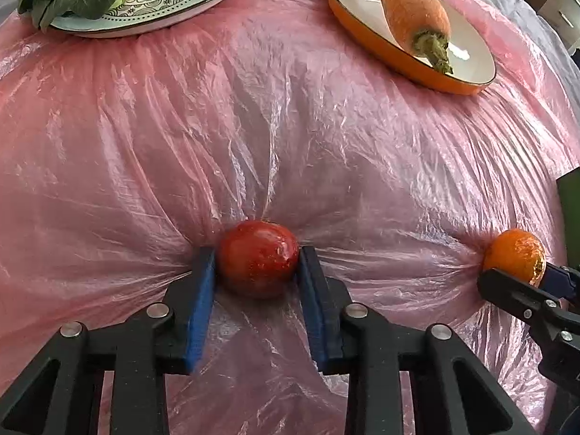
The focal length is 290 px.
[request] In pixel coordinates with the origin at the top-left and y increasing downward, which has the smaller y value: the red fruit at pixel column 256, row 254 or the carrot?
[reply] The carrot.
[request] From the viewpoint of someone facing the lens, which side is the red fruit at pixel column 256, row 254 on when compared to the carrot, left or right?
[reply] Right.
[request] Suppose someone exchanges the positions of the carrot and the red fruit at pixel column 256, row 254; where would the red fruit at pixel column 256, row 254 sit relative to the carrot in the photo, right or left?
[reply] Right.
[request] Towing the carrot and the red fruit at pixel column 256, row 254 away from the lens together, is the carrot the trailing one?
[reply] No.
[request] Using screen coordinates where y increases downward, is the dy needed to move a cursor from the red fruit at pixel column 256, row 254 to the carrot positive or negative?
[reply] Negative.
[request] If the red fruit at pixel column 256, row 254 and the carrot swapped places, would the red fruit at pixel column 256, row 254 look bigger to the camera afterward?
[reply] No.
